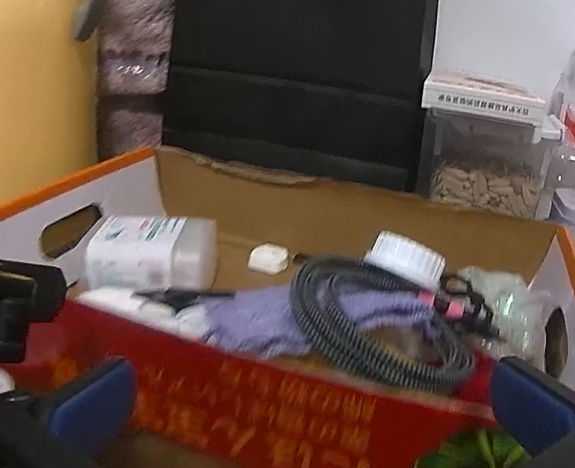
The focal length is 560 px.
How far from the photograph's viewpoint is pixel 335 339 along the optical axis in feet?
0.685

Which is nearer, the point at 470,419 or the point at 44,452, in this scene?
the point at 44,452

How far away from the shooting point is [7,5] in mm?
389

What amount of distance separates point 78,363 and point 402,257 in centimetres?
15.7

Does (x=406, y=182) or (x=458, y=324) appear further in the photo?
(x=406, y=182)

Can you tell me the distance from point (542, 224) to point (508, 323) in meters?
0.116

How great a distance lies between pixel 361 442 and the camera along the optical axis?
0.191 metres

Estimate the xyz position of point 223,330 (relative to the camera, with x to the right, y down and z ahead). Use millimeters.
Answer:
(-26, 39, 225)

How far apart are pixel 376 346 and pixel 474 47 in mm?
432

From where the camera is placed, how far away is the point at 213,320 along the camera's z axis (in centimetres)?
23.6

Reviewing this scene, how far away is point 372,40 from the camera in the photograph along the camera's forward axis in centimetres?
45.5

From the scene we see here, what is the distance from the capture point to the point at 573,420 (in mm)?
91

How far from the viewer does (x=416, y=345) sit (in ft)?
0.723

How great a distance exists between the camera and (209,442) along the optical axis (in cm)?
22.0

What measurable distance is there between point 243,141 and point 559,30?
34.2 centimetres

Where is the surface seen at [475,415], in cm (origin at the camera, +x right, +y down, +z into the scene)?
(6.2, 6.0, 17.0)

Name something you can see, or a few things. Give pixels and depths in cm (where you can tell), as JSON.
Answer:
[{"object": "coiled black cable", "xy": [369, 331]}, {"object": "white round lid", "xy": [410, 258], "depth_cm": 26.0}, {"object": "seed container", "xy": [481, 166], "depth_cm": 45.4}, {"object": "clear plastic bottle", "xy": [153, 252]}, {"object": "purple cloth", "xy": [257, 324], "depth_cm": 22.7}]

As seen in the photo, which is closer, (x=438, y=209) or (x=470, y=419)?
(x=470, y=419)
